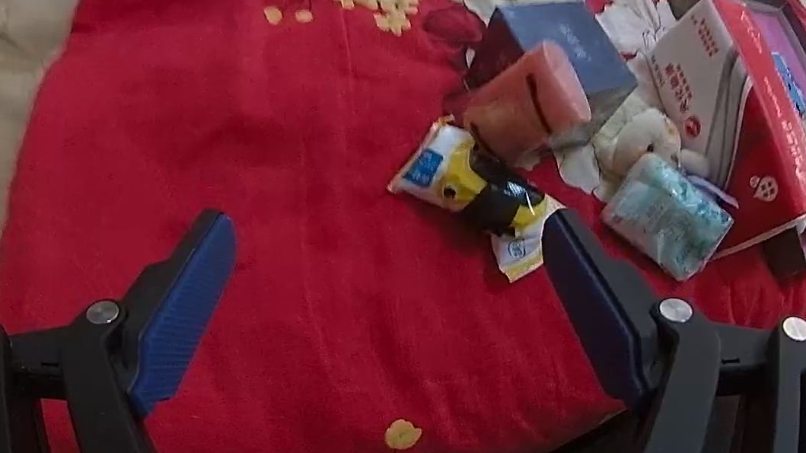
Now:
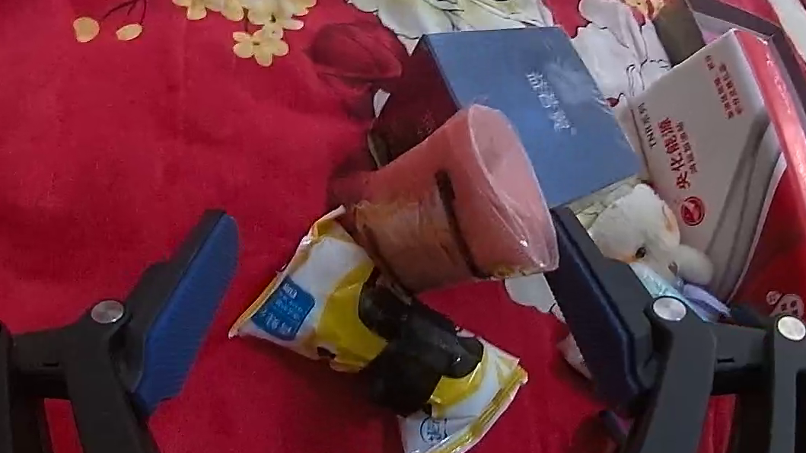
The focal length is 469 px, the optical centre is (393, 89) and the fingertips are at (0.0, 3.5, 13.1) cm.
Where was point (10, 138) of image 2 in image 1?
[232, 83]
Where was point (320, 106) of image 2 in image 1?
[433, 59]
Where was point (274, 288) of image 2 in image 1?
[416, 157]
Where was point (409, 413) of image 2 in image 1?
[500, 234]
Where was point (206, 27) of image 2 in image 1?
[356, 12]
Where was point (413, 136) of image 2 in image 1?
[494, 70]
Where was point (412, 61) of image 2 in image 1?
[489, 28]
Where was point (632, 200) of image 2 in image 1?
[643, 116]
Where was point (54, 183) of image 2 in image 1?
[269, 107]
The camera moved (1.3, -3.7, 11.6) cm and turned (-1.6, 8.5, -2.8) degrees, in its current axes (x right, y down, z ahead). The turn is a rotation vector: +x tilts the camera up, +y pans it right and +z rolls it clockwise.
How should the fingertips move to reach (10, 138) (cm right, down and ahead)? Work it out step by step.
Match in image 1: (232, 83)
Lens distortion: too large to triangulate
Estimated depth ≈ 13.3 cm
Right of the camera ≈ -14.5 cm
Down from the camera ≈ 1.9 cm
Offset = (right, down, depth) − fingertips = (-14.5, 1.9, 13.3) − (0.0, 3.5, 13.1) = (-14.5, -1.6, 0.2) cm
Would closing now pinch that exact spot? no
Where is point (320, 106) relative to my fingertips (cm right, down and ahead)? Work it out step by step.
Match in image 1: (433, 59)
Lens distortion: small
Without the rotation = (433, 59) rotated by (1.6, -8.5, 2.8) degrees = (365, 46)
Disparity in y = 46 − 106 = -60 px
Pixels from centre = 46 − 89 = -43 px
Depth = (focal length × move down − pixels from centre × move ahead) ÷ disparity = (469 × (-3.7) − (-43) × 11.6) ÷ (-60) = (-1735.3 − (-498.8)) ÷ (-60) = -1236.5 ÷ (-60) = 20.6 cm
Right of the camera = (x − centre x) × depth ÷ focal length = (320 − 393) × 20.6 ÷ 469 = -3.2 cm
Down from the camera = (y − centre y) × depth ÷ focal length = (106 − 89) × 20.6 ÷ 469 = 0.7 cm
Offset = (right, down, depth) − fingertips = (-3.2, 0.7, 20.6) − (0.0, 3.5, 13.1) = (-3.2, -2.8, 7.5) cm
Would closing now pinch that exact spot? no
